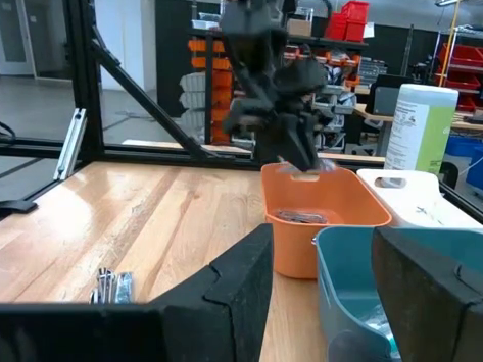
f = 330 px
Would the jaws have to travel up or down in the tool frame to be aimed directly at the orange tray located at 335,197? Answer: down
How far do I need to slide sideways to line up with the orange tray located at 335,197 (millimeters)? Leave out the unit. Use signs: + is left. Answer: -65
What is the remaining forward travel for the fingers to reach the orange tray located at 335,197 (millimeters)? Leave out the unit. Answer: 402
